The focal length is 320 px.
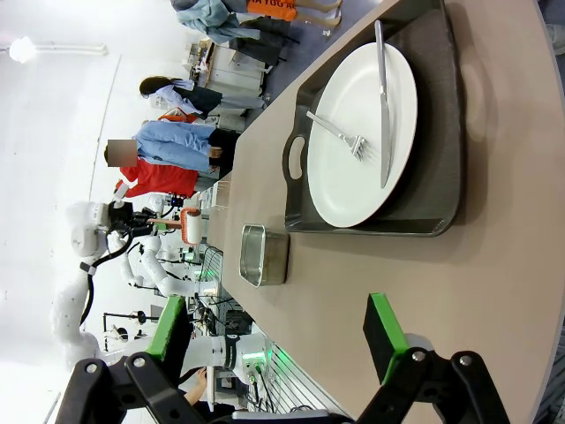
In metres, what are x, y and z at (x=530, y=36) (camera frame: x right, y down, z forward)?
(0.218, -0.160, 0.188)

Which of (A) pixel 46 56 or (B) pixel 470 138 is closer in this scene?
(B) pixel 470 138

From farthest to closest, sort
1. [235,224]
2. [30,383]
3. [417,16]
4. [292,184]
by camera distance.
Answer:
1. [30,383]
2. [235,224]
3. [292,184]
4. [417,16]

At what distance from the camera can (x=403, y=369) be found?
0.085 metres

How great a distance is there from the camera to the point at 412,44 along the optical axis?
34.1cm

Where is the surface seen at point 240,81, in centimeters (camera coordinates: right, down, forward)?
(-58.3, -184.6, 407.4)

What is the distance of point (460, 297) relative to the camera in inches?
10.13

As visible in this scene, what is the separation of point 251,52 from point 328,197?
11.561 feet

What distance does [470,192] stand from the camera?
0.260 meters

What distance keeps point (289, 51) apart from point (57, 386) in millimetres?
5734

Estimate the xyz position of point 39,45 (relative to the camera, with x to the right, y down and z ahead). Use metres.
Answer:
(-3.736, -2.635, 3.346)

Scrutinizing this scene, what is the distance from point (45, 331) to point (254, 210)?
16.252 ft

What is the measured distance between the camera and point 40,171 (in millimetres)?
3719

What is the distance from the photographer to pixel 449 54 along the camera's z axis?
0.270 m

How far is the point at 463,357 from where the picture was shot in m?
0.086

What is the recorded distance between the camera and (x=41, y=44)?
3.360 m

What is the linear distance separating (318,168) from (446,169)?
252 mm

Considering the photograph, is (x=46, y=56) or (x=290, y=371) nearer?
(x=290, y=371)

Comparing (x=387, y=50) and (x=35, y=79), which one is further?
(x=35, y=79)

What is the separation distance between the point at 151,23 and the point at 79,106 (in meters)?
1.619

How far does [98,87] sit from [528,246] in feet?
17.033

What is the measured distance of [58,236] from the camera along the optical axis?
12.835 feet

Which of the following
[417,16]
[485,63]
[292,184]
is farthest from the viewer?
[292,184]
